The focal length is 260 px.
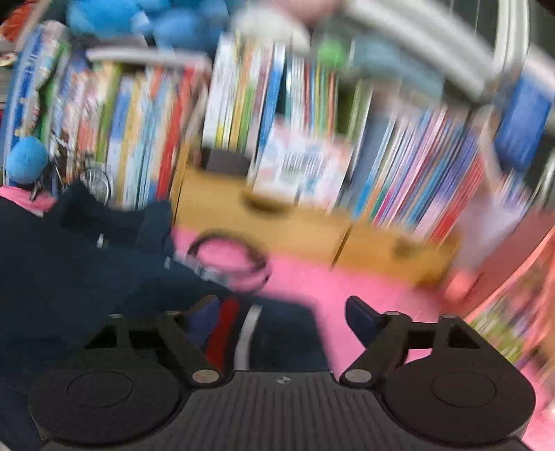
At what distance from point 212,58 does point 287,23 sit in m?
0.147

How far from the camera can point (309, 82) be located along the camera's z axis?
13.44 inches

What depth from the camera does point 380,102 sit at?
1.113 ft

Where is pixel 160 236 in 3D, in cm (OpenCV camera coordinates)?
(-12.0, -0.4, 23.4)

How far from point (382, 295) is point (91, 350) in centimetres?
36.8

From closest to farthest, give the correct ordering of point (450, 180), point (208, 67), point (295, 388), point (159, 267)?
1. point (295, 388)
2. point (159, 267)
3. point (208, 67)
4. point (450, 180)

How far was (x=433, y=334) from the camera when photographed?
7.4cm

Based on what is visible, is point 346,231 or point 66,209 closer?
point 66,209

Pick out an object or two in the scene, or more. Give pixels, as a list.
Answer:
- thin ring-shaped cord (228, 256)

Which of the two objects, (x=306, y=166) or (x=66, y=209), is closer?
(x=66, y=209)

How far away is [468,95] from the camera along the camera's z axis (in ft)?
1.514

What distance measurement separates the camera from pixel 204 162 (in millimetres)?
315

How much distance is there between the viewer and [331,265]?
0.380m

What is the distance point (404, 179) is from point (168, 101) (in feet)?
1.214

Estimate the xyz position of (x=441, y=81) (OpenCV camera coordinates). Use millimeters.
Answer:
(327, -328, 391)

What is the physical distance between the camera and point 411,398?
45 mm

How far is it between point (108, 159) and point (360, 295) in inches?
16.60

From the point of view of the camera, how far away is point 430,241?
0.430 m
